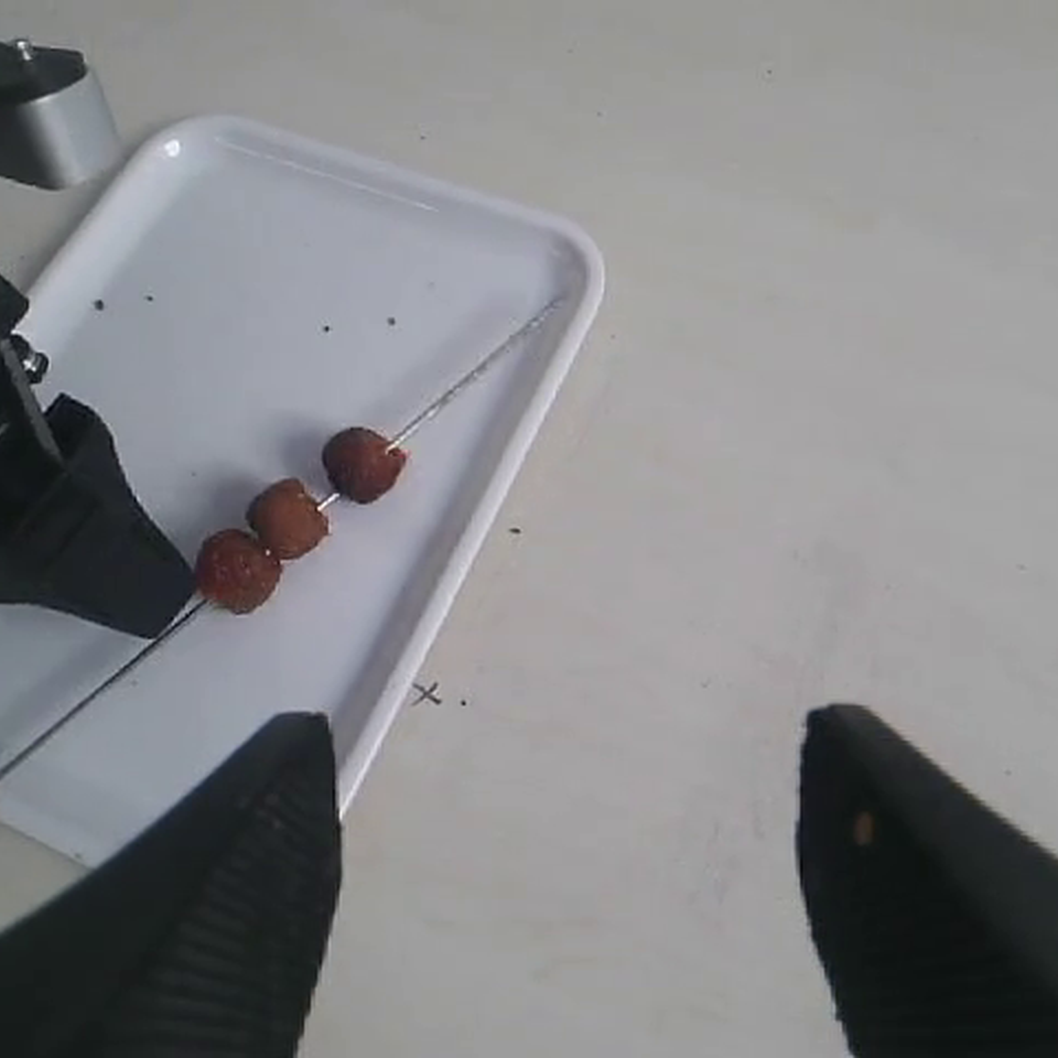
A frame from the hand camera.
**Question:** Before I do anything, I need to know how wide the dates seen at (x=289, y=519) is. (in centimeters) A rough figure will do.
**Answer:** 2 cm

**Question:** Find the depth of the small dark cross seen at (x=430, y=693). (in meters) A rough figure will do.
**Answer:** 0.34 m

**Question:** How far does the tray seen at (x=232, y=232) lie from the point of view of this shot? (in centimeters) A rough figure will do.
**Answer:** 42 cm

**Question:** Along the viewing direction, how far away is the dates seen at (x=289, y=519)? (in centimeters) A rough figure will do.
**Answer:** 34 cm

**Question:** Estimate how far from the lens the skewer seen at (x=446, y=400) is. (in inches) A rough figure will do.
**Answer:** 15 in

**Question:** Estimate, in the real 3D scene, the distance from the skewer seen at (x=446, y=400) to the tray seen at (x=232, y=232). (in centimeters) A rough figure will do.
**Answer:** 12 cm

